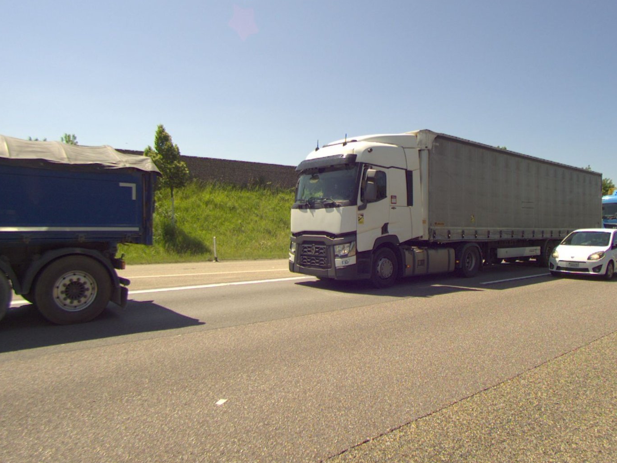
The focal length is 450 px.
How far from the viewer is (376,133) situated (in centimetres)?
1117

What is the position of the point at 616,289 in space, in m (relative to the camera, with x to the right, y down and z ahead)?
(7.43, 1.34, 10.58)

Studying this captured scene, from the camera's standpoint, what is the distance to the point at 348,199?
404 inches

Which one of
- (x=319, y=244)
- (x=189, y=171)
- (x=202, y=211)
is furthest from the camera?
(x=189, y=171)

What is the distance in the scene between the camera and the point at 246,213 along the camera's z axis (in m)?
27.5

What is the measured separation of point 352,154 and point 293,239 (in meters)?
2.67

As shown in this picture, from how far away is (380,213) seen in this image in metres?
10.6

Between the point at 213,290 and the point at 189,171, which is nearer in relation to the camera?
the point at 213,290

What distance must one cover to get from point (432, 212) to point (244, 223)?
16.5m

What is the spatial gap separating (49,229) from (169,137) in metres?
18.0

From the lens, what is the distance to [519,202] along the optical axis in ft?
49.1

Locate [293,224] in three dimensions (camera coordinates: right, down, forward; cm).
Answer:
(-38, -17, 1159)

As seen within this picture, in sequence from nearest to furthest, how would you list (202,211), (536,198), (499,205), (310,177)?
1. (310,177)
2. (499,205)
3. (536,198)
4. (202,211)

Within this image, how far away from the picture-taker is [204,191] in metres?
27.8

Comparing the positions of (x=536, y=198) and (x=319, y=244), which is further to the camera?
(x=536, y=198)

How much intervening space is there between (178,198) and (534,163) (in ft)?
62.0

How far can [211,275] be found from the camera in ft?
44.1

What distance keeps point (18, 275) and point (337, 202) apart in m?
6.28

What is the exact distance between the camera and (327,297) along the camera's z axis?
937cm

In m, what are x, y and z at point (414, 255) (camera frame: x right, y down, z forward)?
(2.76, 0.59, 11.52)

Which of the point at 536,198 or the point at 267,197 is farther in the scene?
the point at 267,197

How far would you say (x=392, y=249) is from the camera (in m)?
11.0

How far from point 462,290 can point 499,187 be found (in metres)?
5.25
